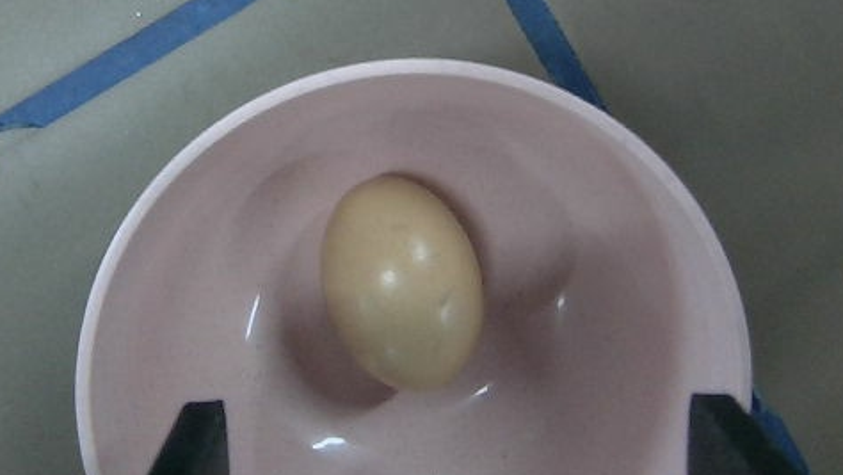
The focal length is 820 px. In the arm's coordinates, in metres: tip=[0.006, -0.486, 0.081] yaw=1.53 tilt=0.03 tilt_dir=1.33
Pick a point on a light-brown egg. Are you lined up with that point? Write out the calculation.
Light-brown egg: pixel (402, 280)
Where the gripper would land: (431, 333)
Error right in the image ≈ -0.007 m
Error up in the image ≈ 0.013 m
Image right, in the arm's axes = (cos(yaw), sin(yaw)) = (cos(1.53), sin(1.53)) = (0.041, 0.999)
Image up, in the arm's axes = (-sin(yaw), cos(yaw)) = (-0.999, 0.041)
Move = error right × image right + error up × image up = -0.007 × (0.041, 0.999) + 0.013 × (-0.999, 0.041) = (-0.013, -0.006) m
Goal = tip + move = (0.006, -0.486) + (-0.013, -0.006) = (-0.007, -0.492) m
Length of the move = √((-0.013)² + (-0.006)²) = 0.014 m
Lined up (within 0.02 m)? 0.014 < 0.02, so yes
